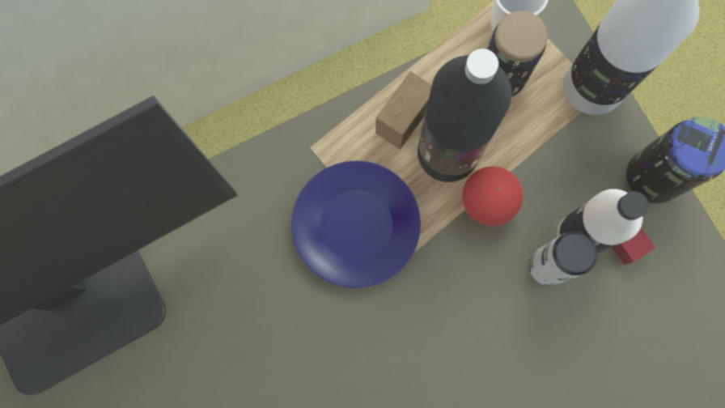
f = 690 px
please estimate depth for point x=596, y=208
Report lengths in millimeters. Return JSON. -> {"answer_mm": 807}
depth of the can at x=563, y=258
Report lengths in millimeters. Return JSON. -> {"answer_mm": 816}
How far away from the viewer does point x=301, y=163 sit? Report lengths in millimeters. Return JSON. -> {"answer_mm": 983}
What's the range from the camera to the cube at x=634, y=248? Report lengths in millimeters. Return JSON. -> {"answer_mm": 916}
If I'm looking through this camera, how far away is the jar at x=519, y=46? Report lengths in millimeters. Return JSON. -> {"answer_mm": 864}
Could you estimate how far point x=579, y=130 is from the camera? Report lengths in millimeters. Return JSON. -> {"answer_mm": 988}
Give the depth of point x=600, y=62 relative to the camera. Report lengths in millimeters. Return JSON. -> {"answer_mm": 859}
